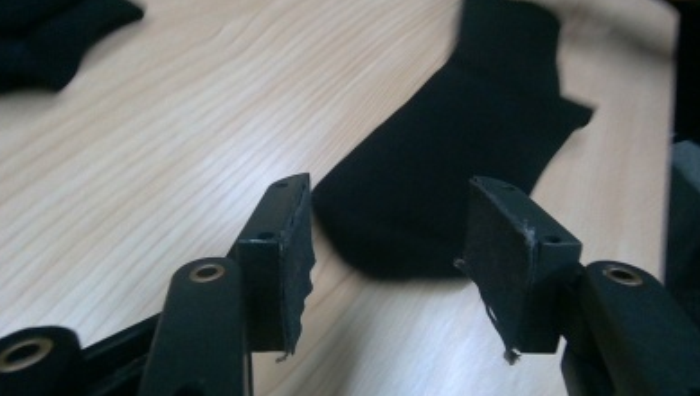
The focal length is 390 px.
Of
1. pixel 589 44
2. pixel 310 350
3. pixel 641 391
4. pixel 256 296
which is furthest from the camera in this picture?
pixel 589 44

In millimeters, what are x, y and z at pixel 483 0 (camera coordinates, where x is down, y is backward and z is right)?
(-154, -301, 104)

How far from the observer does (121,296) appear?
0.415ft

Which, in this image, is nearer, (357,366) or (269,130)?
(357,366)

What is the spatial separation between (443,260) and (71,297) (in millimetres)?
130

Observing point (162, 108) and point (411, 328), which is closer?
point (411, 328)

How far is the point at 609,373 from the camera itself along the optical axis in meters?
0.061

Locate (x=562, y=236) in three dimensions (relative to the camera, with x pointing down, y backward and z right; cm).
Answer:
(0.7, -7.4, 4.1)

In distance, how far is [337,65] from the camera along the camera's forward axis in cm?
21.9

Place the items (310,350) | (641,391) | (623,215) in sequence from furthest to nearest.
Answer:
(623,215) → (310,350) → (641,391)

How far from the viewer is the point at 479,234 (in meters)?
0.097

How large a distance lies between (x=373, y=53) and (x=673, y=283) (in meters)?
0.220

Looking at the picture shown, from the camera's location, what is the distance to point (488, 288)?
9.3 cm

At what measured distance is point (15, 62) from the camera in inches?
5.95

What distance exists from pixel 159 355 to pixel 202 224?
0.099m

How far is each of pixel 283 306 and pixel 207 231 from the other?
8.0 cm

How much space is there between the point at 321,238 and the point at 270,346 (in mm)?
77

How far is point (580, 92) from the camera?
0.857 ft

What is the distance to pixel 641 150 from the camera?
23.8cm

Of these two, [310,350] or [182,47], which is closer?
[310,350]

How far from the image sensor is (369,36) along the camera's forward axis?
0.798 ft

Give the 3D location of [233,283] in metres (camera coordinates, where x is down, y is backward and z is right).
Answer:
(0.015, -0.068, -0.020)

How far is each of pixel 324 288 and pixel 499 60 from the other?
0.193 m
